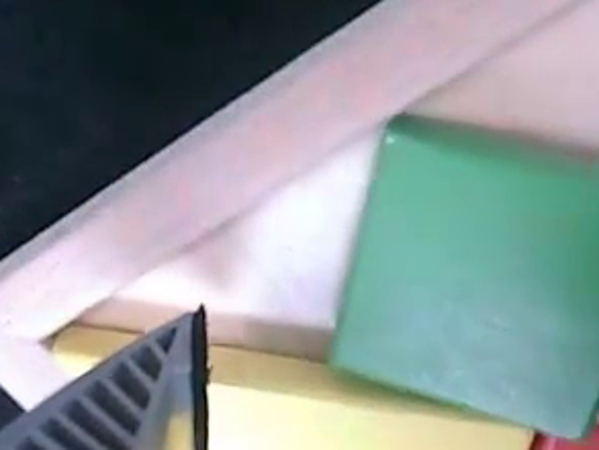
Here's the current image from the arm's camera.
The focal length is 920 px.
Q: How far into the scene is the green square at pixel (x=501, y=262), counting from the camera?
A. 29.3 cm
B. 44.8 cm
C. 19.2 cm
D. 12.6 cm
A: D
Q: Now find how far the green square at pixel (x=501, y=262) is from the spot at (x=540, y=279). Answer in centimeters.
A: 0.6 cm
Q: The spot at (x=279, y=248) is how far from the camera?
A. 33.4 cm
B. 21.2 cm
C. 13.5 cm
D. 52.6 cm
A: C
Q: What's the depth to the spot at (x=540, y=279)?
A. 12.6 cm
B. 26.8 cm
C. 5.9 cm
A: A
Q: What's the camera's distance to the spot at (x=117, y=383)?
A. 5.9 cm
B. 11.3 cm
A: B
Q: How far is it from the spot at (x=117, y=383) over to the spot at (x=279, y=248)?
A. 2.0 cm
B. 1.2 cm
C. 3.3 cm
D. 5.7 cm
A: C
